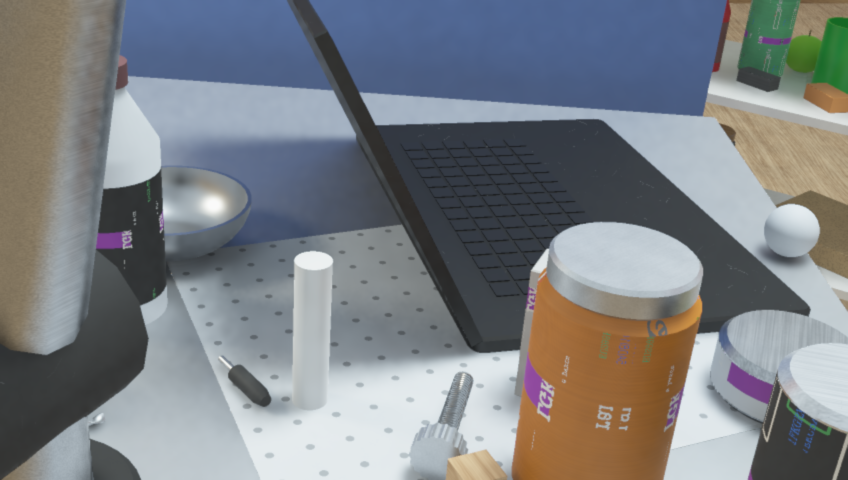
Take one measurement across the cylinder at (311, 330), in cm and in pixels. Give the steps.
True size ≈ 1.9 cm
Endpoints: (293, 330), (329, 331)
Size in pixels = sqrt((329 - 293)^2 + (331 - 330)^2) = 36 px
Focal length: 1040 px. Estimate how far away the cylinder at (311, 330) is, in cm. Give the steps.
Distance = focal length * true size / size in pixels = 1040 * 1.9 / 36 = 54.9 cm
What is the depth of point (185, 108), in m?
0.98
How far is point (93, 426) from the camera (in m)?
0.56
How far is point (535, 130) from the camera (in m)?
0.96
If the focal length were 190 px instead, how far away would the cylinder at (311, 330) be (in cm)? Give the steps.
Distance = focal length * true size / size in pixels = 190 * 1.9 / 36 = 10.0 cm
